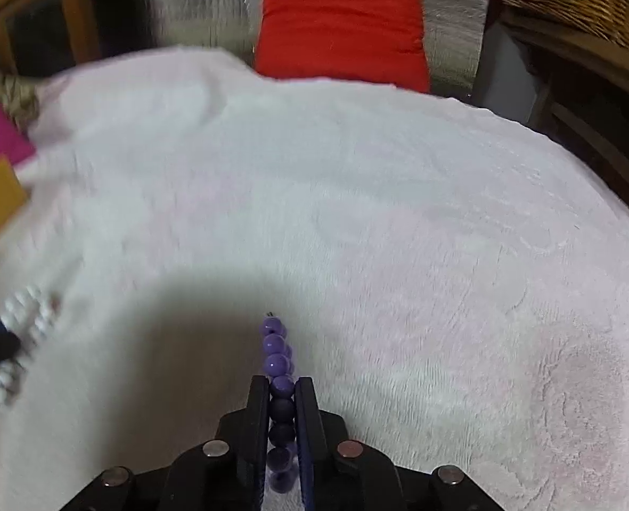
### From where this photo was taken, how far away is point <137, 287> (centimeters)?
18.3cm

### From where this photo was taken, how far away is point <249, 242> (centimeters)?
20.9cm

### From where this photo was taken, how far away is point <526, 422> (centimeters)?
12.9cm

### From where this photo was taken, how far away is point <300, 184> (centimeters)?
25.1cm

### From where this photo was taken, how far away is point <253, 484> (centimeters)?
6.3cm

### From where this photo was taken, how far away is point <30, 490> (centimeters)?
8.4cm

